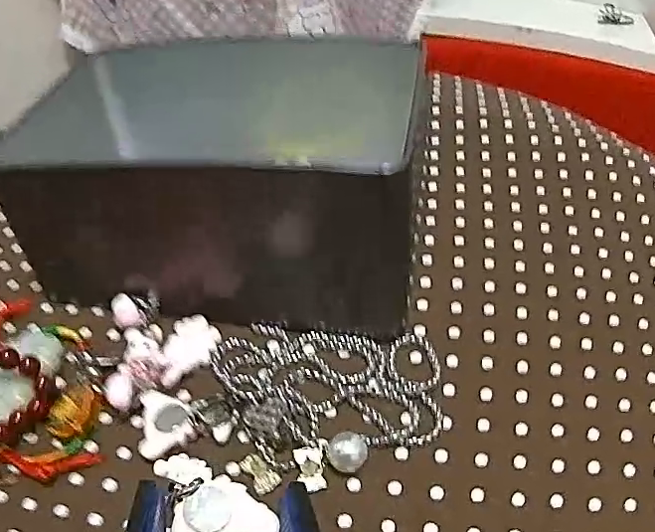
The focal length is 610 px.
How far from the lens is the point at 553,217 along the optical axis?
0.246m

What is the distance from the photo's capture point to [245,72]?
211 millimetres

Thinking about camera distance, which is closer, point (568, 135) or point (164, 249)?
point (164, 249)

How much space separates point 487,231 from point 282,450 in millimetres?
124

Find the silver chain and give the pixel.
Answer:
(340, 378)

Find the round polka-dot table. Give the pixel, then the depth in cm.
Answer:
[618,398], 18.0 cm

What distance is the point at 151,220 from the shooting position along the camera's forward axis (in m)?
0.183

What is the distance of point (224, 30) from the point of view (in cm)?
95.1

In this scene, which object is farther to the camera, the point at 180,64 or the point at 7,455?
the point at 180,64

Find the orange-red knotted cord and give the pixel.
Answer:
[62, 447]

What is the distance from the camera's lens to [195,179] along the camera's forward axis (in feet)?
0.557

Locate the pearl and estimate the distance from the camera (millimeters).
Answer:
(347, 452), 164 millimeters

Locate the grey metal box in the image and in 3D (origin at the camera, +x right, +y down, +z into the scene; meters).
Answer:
(221, 219), at (-0.031, -0.014, 0.178)

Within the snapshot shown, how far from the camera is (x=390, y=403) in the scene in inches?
7.24

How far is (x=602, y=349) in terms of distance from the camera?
195 mm

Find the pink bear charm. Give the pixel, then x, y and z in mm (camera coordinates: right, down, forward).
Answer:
(221, 522), at (-21, 52, 115)

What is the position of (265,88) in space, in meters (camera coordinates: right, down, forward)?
(-0.019, -0.059, 0.198)

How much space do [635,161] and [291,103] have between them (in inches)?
7.15

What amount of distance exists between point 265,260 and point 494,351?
3.16 inches

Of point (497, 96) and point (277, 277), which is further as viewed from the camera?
point (497, 96)

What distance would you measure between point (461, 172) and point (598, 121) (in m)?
1.160

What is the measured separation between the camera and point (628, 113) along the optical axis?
47.67 inches

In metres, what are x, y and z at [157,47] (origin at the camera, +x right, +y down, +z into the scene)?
(-0.067, -0.094, 0.240)
